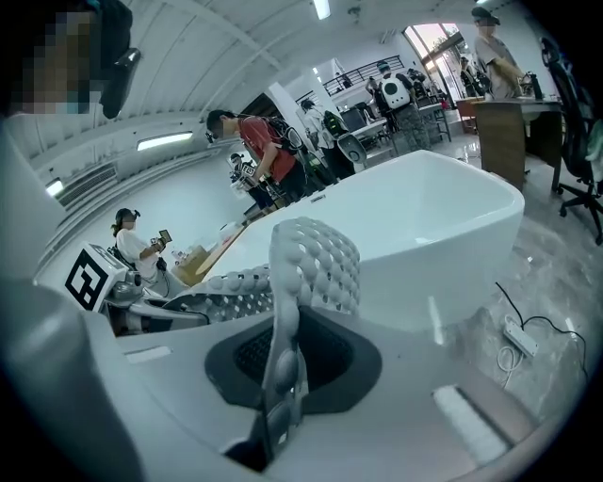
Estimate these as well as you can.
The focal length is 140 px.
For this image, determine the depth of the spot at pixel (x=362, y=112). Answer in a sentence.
Relative to the camera, the spot at pixel (x=362, y=112) sits at a depth of 225 cm.
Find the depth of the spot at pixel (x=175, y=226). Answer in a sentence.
Along the camera's viewing axis, the spot at pixel (x=175, y=226) is 246 cm out.
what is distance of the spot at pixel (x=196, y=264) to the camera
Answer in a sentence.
From the viewpoint of this photo, the spot at pixel (x=196, y=264) is 215 cm away.
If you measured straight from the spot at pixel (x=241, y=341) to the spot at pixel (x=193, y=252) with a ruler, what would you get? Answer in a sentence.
The estimated distance from the spot at pixel (x=193, y=252) to the spot at pixel (x=241, y=341) is 283 cm.
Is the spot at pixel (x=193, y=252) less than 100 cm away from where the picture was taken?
No.
